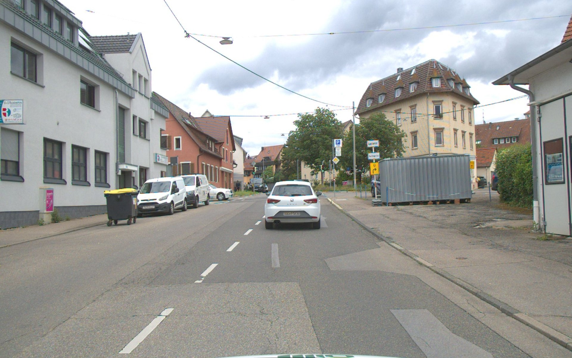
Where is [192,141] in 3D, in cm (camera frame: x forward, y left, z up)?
(4849, 990, 328)

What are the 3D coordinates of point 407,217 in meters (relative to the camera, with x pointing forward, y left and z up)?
(17.54, -4.26, -1.42)

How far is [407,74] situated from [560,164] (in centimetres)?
5713

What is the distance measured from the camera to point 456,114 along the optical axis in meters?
62.1

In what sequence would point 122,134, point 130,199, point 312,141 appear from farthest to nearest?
point 312,141
point 122,134
point 130,199

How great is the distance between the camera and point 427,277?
767cm

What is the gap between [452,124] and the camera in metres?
60.9

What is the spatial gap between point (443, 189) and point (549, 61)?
39.3 feet

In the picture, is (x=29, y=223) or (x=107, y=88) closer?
(x=29, y=223)

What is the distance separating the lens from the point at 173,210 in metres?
23.6

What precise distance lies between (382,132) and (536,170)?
42.7 metres

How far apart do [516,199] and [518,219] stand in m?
5.59

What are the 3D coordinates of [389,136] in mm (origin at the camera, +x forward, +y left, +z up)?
(53585, -11047, 4181)

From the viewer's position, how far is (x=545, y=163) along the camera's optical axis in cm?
1254

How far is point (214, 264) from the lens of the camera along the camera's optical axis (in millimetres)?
8841

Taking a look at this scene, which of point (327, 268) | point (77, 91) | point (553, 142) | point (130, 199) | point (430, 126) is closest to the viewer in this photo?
point (327, 268)

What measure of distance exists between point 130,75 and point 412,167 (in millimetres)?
17857

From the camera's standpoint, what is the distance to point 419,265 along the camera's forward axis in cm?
869

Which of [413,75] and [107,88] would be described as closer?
[107,88]

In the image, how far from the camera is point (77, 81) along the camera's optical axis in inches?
898

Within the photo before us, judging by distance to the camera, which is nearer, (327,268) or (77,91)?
(327,268)

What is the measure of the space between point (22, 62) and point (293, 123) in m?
47.5

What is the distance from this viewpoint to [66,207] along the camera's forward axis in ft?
70.3
